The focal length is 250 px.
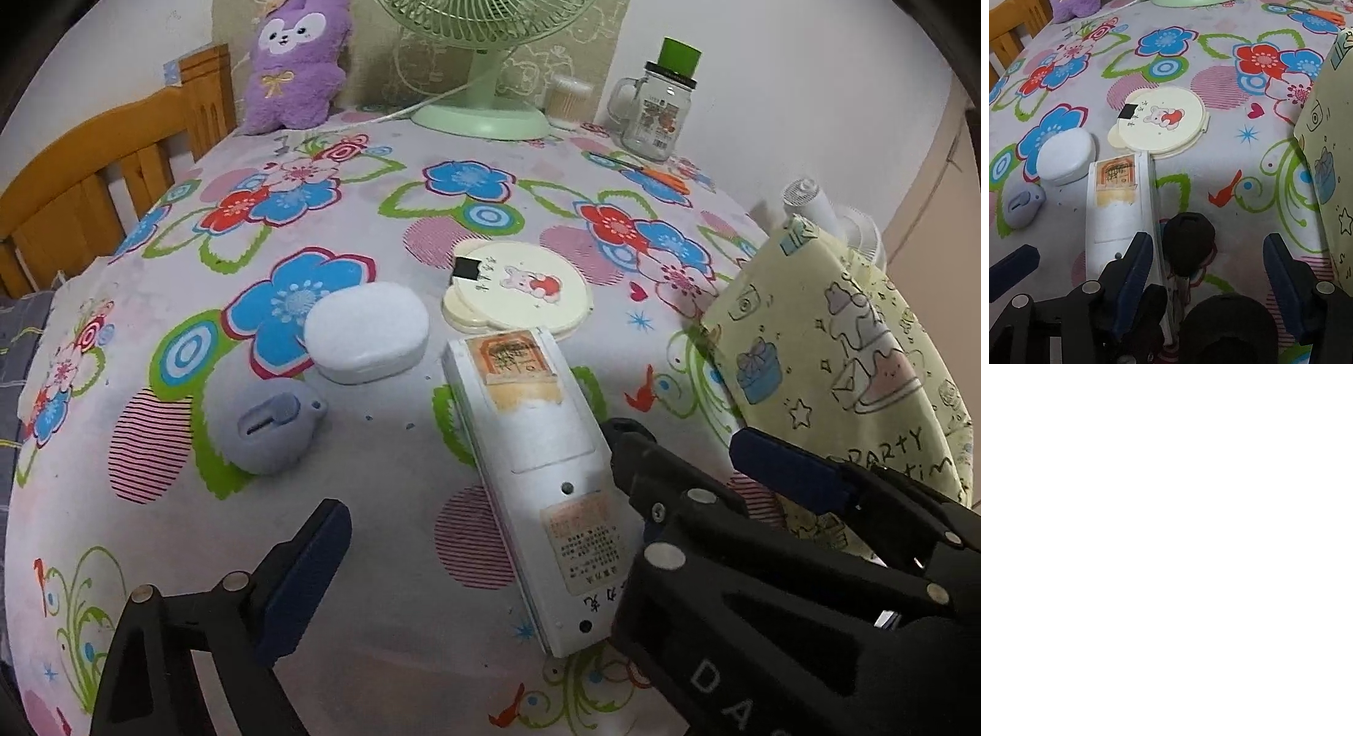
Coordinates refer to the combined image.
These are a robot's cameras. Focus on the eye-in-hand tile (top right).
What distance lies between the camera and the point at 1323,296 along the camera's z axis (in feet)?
0.203

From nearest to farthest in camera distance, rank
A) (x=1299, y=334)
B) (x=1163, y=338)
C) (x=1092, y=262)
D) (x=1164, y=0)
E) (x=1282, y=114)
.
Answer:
1. (x=1299, y=334)
2. (x=1163, y=338)
3. (x=1092, y=262)
4. (x=1282, y=114)
5. (x=1164, y=0)

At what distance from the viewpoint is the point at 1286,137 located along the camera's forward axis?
0.173 meters

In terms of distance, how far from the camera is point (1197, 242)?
14.1 centimetres

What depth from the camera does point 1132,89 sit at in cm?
23.5

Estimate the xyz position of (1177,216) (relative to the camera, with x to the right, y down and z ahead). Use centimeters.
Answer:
(0.4, 2.1, 15.3)

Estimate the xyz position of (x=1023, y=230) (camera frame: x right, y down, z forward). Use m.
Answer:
(-0.122, 0.040, 0.178)

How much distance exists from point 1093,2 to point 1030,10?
208 mm

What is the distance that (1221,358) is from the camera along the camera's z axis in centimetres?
10.1

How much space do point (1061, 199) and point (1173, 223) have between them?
0.095 metres

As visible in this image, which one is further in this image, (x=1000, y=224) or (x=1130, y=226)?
(x=1000, y=224)

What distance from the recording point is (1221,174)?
0.551 feet

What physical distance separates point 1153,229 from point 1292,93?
166mm

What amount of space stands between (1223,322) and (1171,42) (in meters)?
0.293

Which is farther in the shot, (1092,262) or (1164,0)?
(1164,0)

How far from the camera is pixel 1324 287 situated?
65 millimetres

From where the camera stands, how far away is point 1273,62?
221 millimetres
